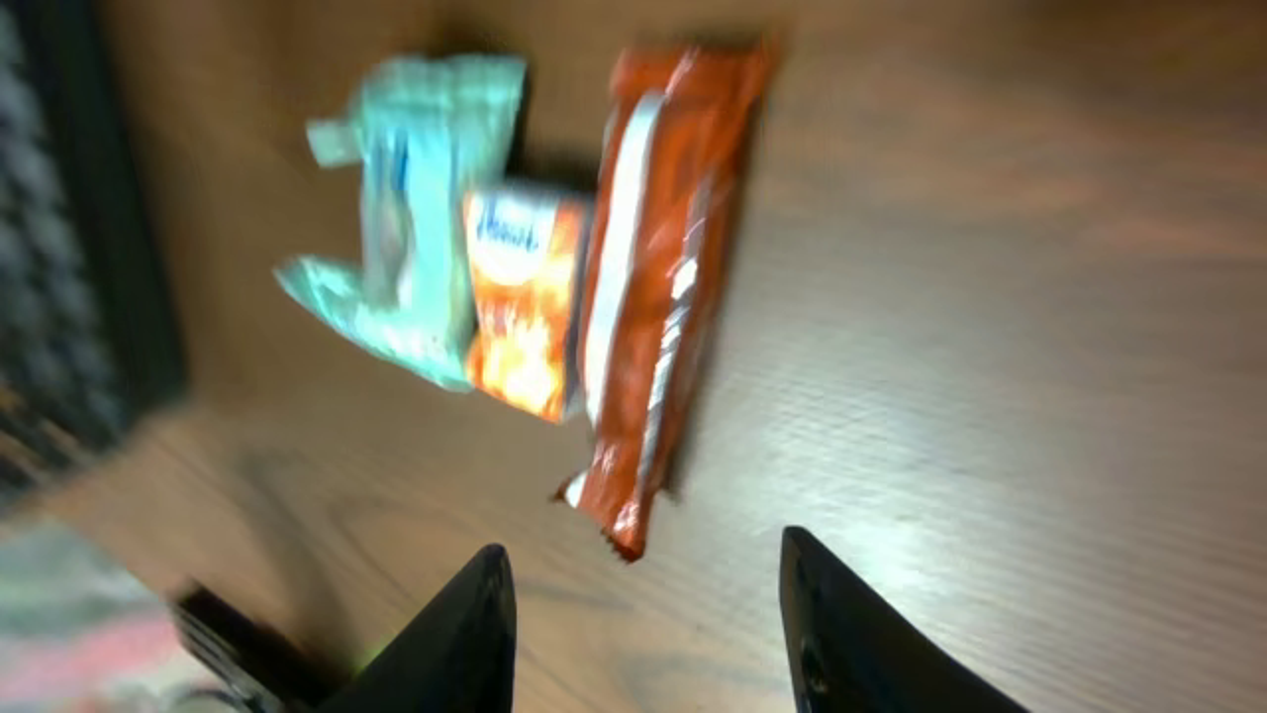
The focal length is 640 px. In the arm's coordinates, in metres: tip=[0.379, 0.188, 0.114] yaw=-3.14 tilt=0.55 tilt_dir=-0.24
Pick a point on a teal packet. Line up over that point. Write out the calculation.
Teal packet: pixel (424, 131)
Going straight down, the gripper lands at: (840, 364)
Error right in the image ≈ -0.133 m
Error up in the image ≈ 0.067 m
Image right, in the arm's axes = (cos(yaw), sin(yaw)) = (cos(-3.14), sin(-3.14)) = (-1.000, -0.002)
Image up, in the arm's axes = (-sin(yaw), cos(yaw)) = (0.002, -1.000)
Move = error right × image right + error up × image up = -0.133 × (-1.000, -0.002) + 0.067 × (0.002, -1.000) = (0.133, -0.067) m
New position = tip + move = (0.379, 0.188) + (0.133, -0.067) = (0.512, 0.121) m
Length of the move = √(0.133² + (-0.067)²) = 0.149 m
Lined up to begin with (within 0.02 m)? 0.149 ≥ 0.02, so no
